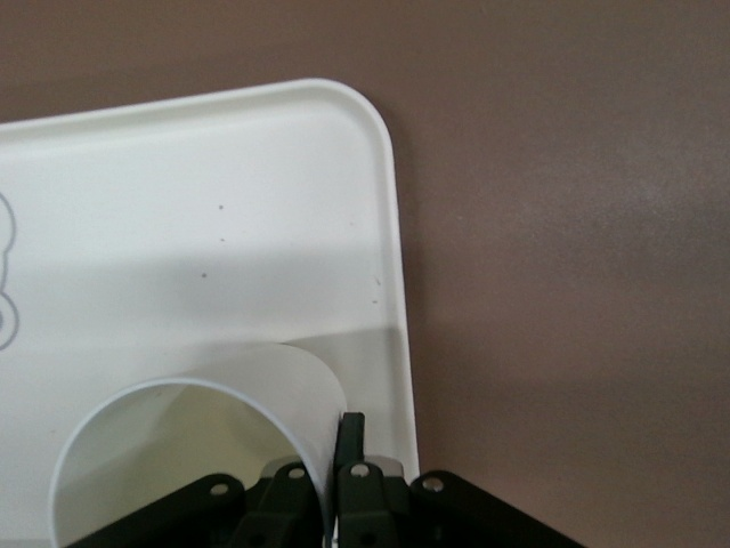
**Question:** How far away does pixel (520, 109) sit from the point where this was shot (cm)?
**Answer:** Around 18.0cm.

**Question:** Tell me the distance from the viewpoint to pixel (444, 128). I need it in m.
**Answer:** About 0.184m.

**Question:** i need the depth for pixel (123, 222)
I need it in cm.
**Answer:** Estimated at 20.2cm.

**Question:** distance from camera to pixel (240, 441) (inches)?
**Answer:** Roughly 7.8in from the viewpoint.

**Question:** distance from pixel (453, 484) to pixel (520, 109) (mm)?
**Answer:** Looks like 146mm.

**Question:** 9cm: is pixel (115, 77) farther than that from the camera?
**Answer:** yes

